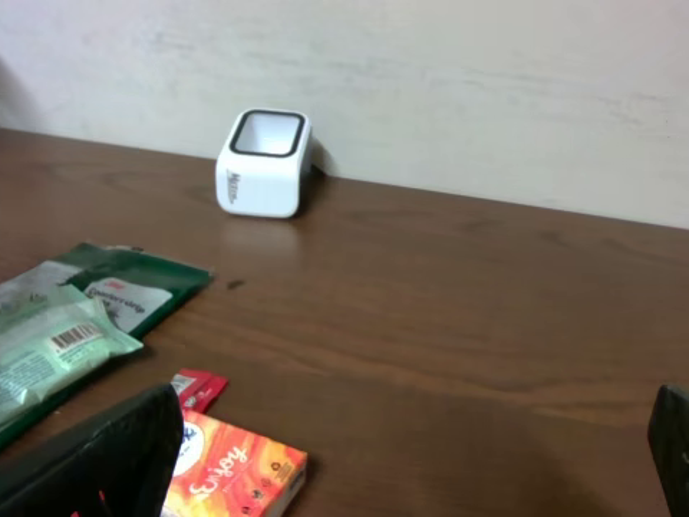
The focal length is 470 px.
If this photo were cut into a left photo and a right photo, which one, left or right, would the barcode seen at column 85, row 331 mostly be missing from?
Right.
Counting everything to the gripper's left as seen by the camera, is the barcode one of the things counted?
Yes.
